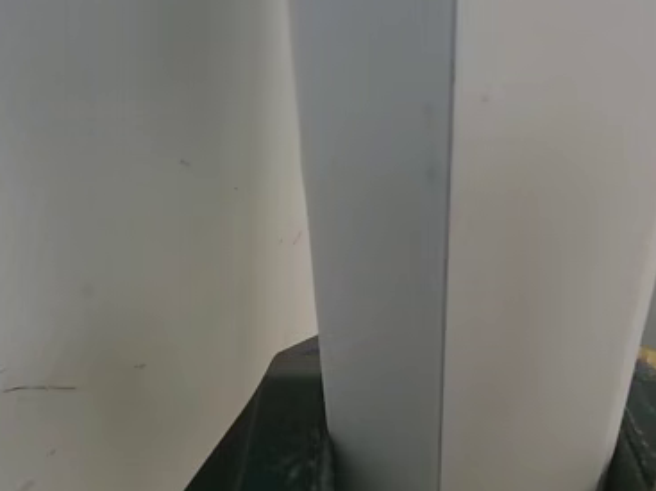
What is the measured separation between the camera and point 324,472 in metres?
0.07

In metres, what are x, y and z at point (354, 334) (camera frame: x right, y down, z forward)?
(0.002, 0.008, 0.061)

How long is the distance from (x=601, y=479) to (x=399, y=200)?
3.5 centimetres

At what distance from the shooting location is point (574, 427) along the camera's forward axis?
0.201ft

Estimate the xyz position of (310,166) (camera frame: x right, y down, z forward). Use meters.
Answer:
(-0.001, -0.006, 0.059)

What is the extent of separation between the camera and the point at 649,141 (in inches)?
2.12

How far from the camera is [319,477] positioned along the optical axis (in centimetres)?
6.2

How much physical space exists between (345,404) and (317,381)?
0.01m

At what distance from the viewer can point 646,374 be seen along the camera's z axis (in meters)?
0.07

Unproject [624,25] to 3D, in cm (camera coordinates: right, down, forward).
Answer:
(2.2, -1.6, 5.2)

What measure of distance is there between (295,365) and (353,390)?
1.7 centimetres

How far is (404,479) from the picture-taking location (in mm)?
65

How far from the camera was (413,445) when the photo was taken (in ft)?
0.21

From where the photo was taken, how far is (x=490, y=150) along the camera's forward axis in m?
0.05

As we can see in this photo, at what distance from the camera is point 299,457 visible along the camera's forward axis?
0.210 feet

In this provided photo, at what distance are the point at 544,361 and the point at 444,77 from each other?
25 millimetres
